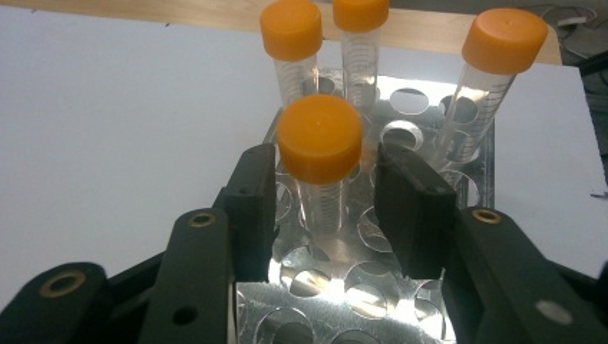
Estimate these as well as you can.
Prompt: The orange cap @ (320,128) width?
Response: The real-world width of the orange cap @ (320,128) is close to 2.0cm.

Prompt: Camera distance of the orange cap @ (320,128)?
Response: In camera coordinates, the orange cap @ (320,128) has a depth of 7.2cm.

